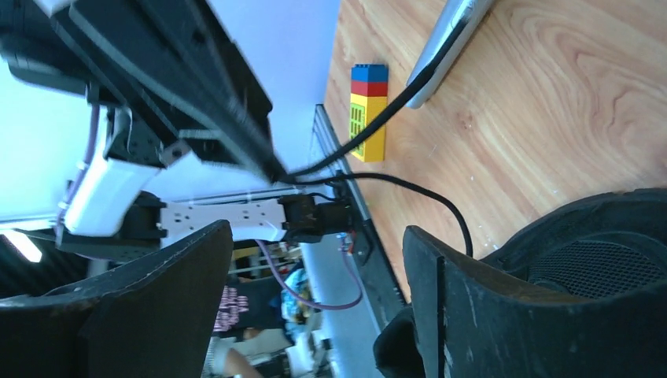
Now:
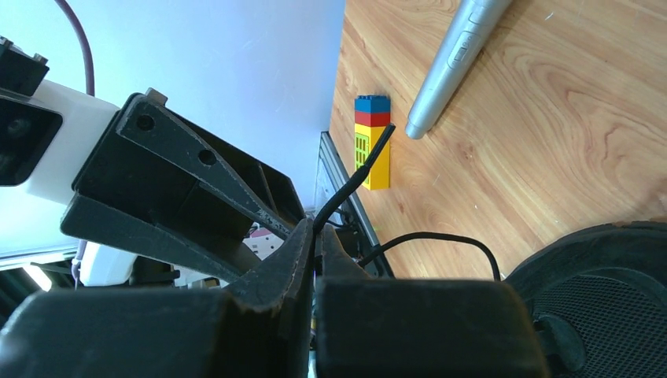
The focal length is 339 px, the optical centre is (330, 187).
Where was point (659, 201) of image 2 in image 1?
[664, 168]
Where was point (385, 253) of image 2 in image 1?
[376, 226]
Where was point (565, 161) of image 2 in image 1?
[568, 128]
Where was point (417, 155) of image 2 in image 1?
[413, 126]
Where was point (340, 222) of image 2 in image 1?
[332, 195]
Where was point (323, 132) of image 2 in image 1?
[318, 105]
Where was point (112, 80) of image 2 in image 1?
hidden
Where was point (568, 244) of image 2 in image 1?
[567, 211]
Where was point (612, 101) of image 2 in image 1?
[624, 62]
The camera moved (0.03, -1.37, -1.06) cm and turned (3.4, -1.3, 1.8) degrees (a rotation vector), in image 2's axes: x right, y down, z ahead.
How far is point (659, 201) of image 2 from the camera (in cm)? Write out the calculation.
Match in image 1: (664, 168)
Lens distortion: small
Corrected for the turn = (664, 168) rotated by (-3.4, 1.3, -1.8) degrees = (678, 177)
Shift in y = 177 - 201 = -24 px
Pixels from centre = 177 - 187 = -10 px
Depth = (focal length × move down - pixels from centre × move ahead) / shift = (339 × (-1.37) - (-10) × (-1.06)) / (-24) = (-464.43 - 10.6) / (-24) = -475.03 / (-24) = 19.8 cm
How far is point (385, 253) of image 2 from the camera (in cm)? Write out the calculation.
Match in image 1: (376, 226)
Lens distortion: small
Corrected for the turn = (376, 226) rotated by (-3.4, 1.3, -1.8) degrees = (386, 245)
Shift in y = 245 - 253 = -8 px, too small to triangulate
Estimated depth ≈ 57.1 cm
